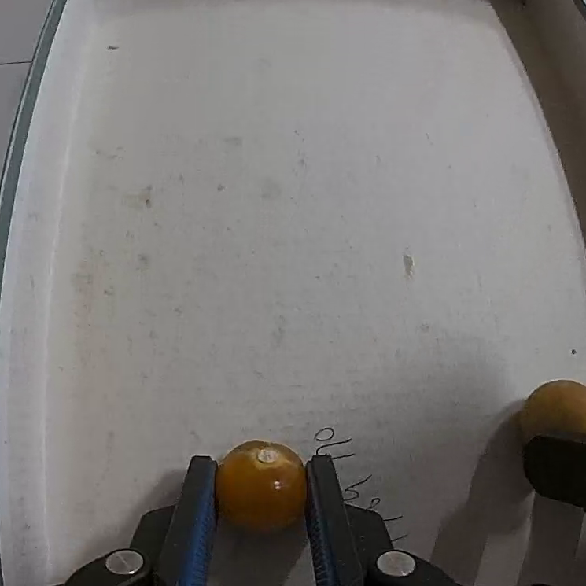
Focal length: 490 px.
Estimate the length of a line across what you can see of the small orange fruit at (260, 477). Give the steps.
Physical span ~ 2.3 cm
Opposite edges: (260, 440), (260, 532)
Apparent span = 532 - 440 = 92 px
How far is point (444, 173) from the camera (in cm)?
14.7
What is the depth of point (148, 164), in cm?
14.7
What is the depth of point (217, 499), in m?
0.11
